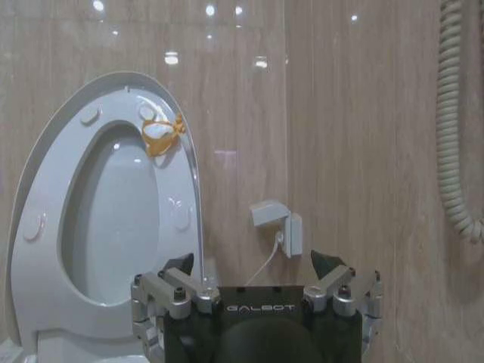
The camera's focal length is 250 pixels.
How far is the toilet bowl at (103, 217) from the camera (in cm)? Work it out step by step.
Physical size: about 39.5 cm
Edge pixels: (13, 217), (200, 217)
Size in the image = 200 - 13 = 187 px
Distance from the camera = focal length * physical size / size in the image = 250 * 39.5 / 187 = 52.8 cm
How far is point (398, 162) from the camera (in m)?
0.342
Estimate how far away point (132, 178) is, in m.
0.580
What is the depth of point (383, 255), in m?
0.372
